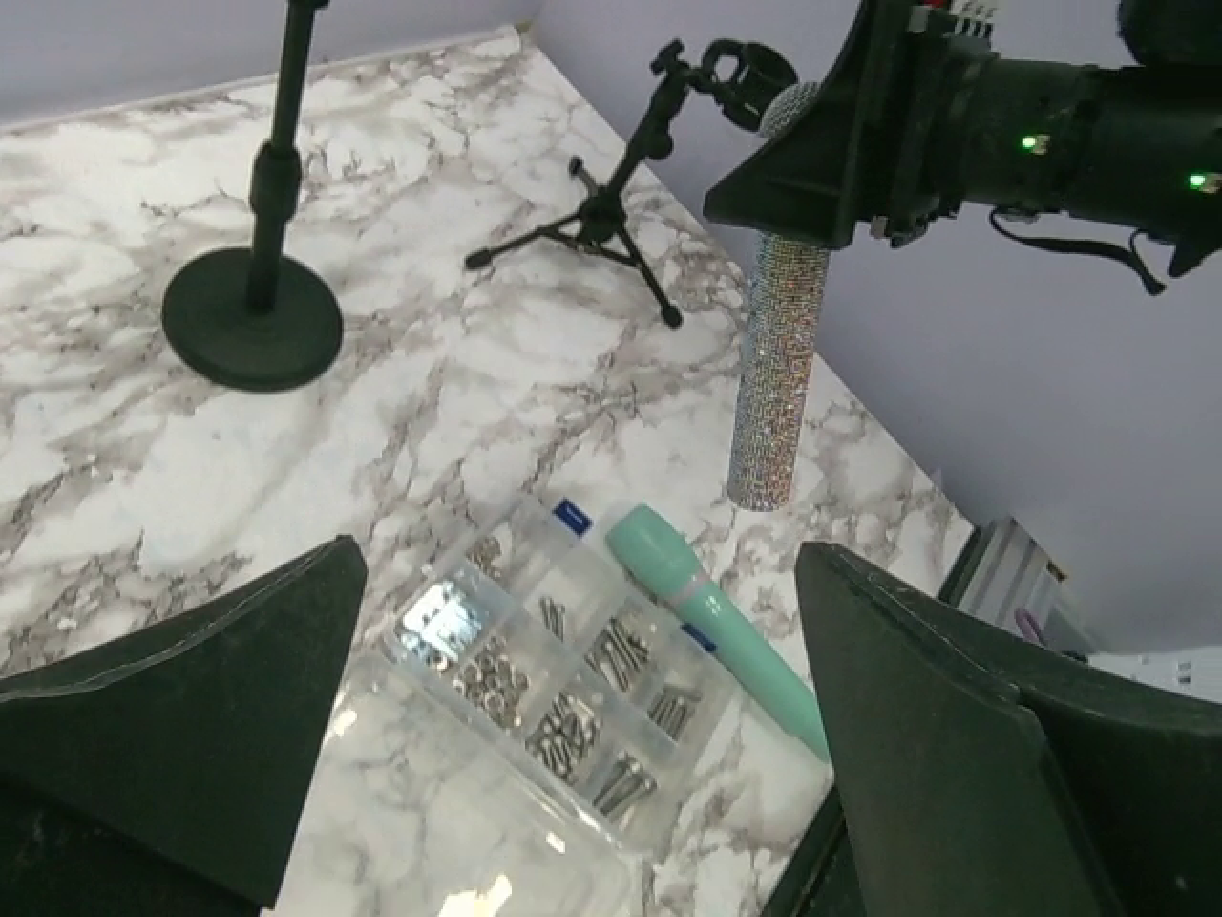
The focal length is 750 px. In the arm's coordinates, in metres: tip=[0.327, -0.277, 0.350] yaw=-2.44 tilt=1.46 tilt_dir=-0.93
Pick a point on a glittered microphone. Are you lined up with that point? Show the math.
Glittered microphone: at (791, 268)
Spot straight below the gripper: (329, 799)
Gap right in the picture ≈ 0.142 m
Gap up in the picture ≈ 0.222 m
Picture right, in the arm's axes = (cos(yaw), sin(yaw)) = (cos(-2.44), sin(-2.44)) = (-0.764, -0.645)
Picture up, in the arm's axes = (-sin(yaw), cos(yaw)) = (0.645, -0.764)
Move = gap right × picture right + gap up × picture up = 0.142 × (-0.764, -0.645) + 0.222 × (0.645, -0.764) = (0.035, -0.261) m
New position = tip + move = (0.327, -0.277) + (0.035, -0.261) = (0.362, -0.538) m
Distance to move = √(0.035² + (-0.261)²) = 0.263 m
Lined up (within 0.02 m)? 0.263 ≥ 0.02, so no
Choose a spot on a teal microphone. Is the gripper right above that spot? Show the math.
Teal microphone: at (659, 558)
Spot straight below the gripper: (329, 799)
Gap right in the picture ≈ 0.183 m
Gap up in the picture ≈ 0.162 m
Picture right, in the arm's axes = (cos(yaw), sin(yaw)) = (cos(-2.44), sin(-2.44)) = (-0.764, -0.645)
Picture up, in the arm's axes = (-sin(yaw), cos(yaw)) = (0.645, -0.764)
Move = gap right × picture right + gap up × picture up = 0.183 × (-0.764, -0.645) + 0.162 × (0.645, -0.764) = (-0.035, -0.242) m
New position = tip + move = (0.327, -0.277) + (-0.035, -0.242) = (0.292, -0.519) m
Distance to move = √((-0.035)² + (-0.242)²) = 0.245 m
Lined up (within 0.02 m)? 0.245 ≥ 0.02, so no
